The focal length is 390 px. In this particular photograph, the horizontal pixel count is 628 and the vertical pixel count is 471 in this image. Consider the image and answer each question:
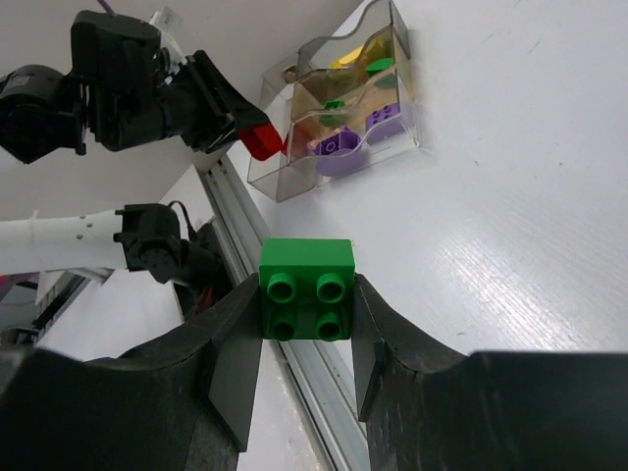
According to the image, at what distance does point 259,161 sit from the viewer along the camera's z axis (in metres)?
0.56

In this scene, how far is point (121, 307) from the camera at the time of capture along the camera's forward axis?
28.21 inches

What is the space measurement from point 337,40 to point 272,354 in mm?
466

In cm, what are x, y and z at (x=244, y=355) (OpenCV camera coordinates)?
(-2.2, 3.4, 10.7)

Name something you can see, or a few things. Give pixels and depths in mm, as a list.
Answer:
- green square four-stud plastic brick (306, 279): 125 mm

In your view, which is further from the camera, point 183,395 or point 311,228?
point 311,228

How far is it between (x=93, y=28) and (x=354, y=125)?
311mm

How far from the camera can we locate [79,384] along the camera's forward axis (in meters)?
0.04

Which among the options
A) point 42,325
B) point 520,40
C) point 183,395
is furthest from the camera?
point 42,325

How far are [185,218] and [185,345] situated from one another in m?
0.65

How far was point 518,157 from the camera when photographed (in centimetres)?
37.4

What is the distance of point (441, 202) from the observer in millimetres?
405

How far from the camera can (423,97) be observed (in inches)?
19.23

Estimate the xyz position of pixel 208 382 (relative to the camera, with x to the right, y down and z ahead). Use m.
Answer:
(-0.022, 0.029, 0.074)

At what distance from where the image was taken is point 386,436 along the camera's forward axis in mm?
64

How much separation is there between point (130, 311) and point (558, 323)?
660mm

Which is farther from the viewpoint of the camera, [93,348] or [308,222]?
[93,348]

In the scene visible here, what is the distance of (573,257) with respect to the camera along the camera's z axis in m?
0.31
